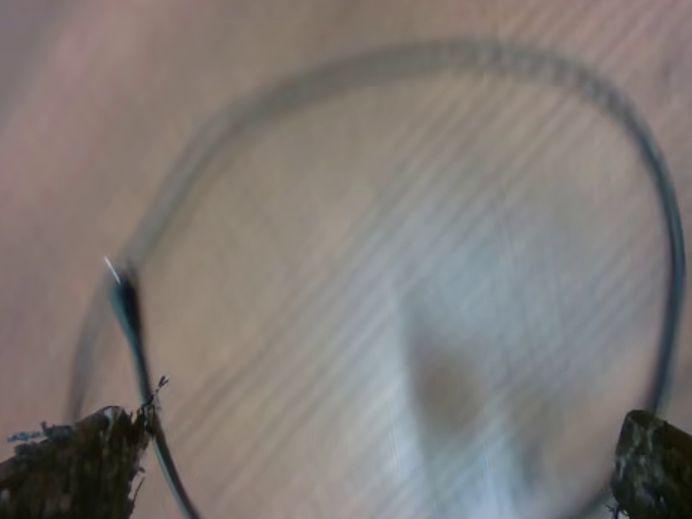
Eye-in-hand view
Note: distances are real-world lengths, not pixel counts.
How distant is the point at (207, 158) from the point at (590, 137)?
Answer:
17.7 centimetres
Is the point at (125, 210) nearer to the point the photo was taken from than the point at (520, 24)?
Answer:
nope
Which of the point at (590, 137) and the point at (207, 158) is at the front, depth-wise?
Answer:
the point at (590, 137)
